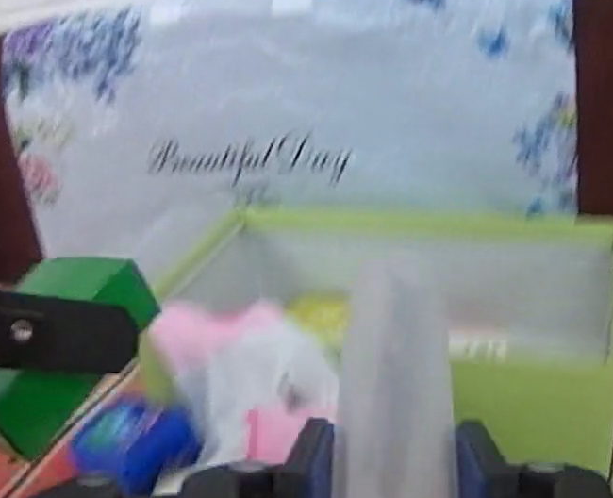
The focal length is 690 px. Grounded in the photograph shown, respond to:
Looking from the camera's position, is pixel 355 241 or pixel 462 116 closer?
pixel 462 116

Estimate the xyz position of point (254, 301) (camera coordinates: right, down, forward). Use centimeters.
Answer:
(-4.0, 3.9, 53.1)

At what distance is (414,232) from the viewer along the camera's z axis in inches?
18.54

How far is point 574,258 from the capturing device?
0.433 metres

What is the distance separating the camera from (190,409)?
0.371m

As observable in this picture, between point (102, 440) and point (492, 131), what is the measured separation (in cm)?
30.0

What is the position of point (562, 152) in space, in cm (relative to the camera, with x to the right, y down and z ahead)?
(16.1, -6.2, 42.1)

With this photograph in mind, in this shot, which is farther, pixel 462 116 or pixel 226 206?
pixel 226 206

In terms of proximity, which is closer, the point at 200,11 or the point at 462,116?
the point at 462,116

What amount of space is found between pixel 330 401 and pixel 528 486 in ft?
0.794

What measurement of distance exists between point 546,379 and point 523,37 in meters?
0.215

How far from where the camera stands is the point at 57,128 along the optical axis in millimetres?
580

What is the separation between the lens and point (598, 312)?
44.2cm

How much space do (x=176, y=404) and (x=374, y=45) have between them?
0.257 m

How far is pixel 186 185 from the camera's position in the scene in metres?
0.550

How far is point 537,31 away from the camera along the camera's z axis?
0.398 meters

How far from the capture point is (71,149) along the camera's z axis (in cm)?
58.3
